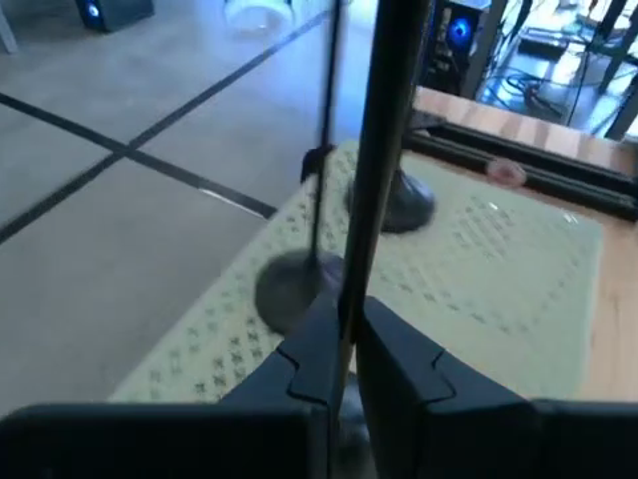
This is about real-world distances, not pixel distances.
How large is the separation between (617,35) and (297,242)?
3.230 meters

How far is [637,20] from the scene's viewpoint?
97.18 inches

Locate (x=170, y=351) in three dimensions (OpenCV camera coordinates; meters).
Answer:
(-0.084, 0.064, 0.240)

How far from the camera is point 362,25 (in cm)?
310.7

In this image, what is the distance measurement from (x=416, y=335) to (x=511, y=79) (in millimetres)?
2751

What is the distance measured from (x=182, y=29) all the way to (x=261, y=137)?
140.5 centimetres

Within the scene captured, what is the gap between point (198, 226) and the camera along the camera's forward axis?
163.9 centimetres

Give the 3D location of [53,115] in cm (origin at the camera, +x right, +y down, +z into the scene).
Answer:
(-133.3, -62.5, 212.2)

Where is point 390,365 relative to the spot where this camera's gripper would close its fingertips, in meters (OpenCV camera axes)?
(0.004, 0.001, -0.037)

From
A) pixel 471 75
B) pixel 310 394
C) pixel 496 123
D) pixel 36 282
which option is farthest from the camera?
pixel 471 75

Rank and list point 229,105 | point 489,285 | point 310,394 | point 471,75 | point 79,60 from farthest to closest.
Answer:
point 79,60 → point 229,105 → point 471,75 → point 489,285 → point 310,394

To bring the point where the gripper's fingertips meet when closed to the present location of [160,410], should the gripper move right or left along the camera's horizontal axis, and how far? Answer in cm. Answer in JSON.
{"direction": "left", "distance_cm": 2.1}

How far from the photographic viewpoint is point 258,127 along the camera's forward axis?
213.9 cm

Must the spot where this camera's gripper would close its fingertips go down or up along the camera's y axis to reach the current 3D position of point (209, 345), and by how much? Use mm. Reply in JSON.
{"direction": "down", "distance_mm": 40}

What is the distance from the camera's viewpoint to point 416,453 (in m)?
0.061

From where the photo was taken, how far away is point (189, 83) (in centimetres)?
240.2

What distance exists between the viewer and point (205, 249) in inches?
61.45

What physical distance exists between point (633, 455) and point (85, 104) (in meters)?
2.598

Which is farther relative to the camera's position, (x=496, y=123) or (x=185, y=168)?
(x=185, y=168)

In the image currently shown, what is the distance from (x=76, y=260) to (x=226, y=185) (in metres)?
0.642

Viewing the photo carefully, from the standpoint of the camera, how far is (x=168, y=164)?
6.220 ft

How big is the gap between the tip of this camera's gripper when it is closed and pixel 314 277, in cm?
14.3

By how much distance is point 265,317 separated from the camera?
25.4 cm

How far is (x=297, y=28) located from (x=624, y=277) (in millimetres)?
2992

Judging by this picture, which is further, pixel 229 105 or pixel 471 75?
pixel 229 105

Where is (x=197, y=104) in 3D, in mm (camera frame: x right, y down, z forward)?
(-640, -708, 2248)
